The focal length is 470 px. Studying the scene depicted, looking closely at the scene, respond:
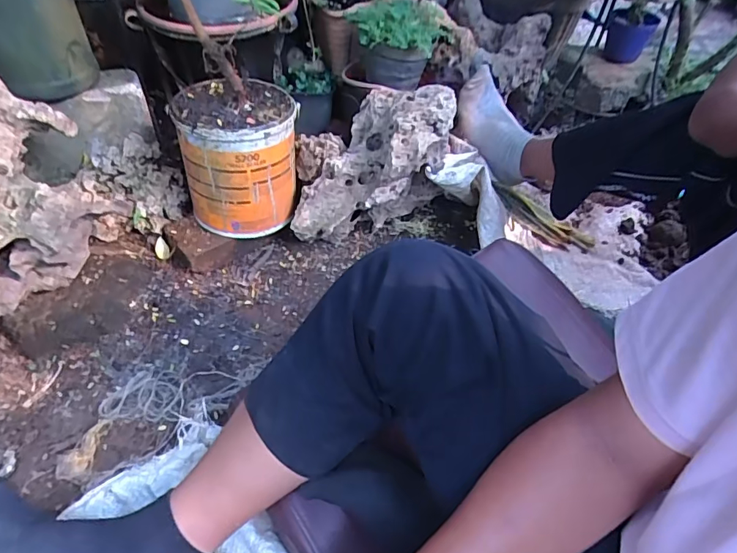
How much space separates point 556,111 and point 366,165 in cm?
61.0

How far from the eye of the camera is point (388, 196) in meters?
0.780

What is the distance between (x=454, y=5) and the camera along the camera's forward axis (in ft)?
3.449

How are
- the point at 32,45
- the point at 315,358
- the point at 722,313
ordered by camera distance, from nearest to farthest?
the point at 722,313 → the point at 315,358 → the point at 32,45

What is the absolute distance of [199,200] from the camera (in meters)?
0.758

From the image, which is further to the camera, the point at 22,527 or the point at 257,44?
the point at 257,44

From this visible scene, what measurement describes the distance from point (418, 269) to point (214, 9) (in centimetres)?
58.9

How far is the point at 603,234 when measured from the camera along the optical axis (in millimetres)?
875

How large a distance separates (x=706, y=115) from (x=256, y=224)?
0.604m

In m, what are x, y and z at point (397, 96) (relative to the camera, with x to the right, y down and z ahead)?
(0.048, -0.303, 0.799)

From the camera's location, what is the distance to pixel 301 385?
43.4 centimetres

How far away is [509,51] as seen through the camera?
3.141ft

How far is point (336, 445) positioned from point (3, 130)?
24.64 inches

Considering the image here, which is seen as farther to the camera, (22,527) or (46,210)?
(46,210)

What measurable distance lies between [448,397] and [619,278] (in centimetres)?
56.8

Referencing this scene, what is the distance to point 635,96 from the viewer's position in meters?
1.019

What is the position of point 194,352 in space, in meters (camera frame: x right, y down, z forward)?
(-0.249, 0.109, 0.677)

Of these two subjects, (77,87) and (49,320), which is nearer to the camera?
(49,320)

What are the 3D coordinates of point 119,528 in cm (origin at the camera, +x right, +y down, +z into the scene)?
(-25.1, 25.5, 47.8)

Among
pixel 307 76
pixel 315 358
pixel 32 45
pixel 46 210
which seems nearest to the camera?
pixel 315 358

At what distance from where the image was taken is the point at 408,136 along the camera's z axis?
0.702 m

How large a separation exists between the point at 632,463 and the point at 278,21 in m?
0.734

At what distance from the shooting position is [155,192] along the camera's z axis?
79.3 centimetres
